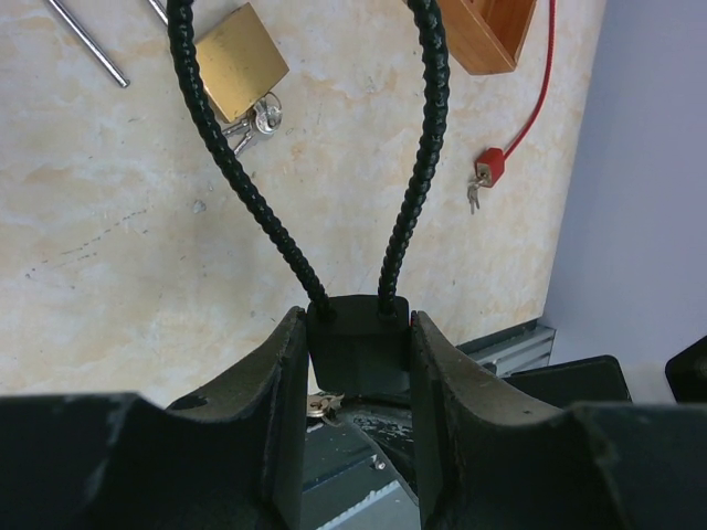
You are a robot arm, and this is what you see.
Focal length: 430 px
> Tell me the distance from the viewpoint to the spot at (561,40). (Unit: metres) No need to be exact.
0.55 m
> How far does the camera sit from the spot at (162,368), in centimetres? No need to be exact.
28 cm
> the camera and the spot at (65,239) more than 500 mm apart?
no
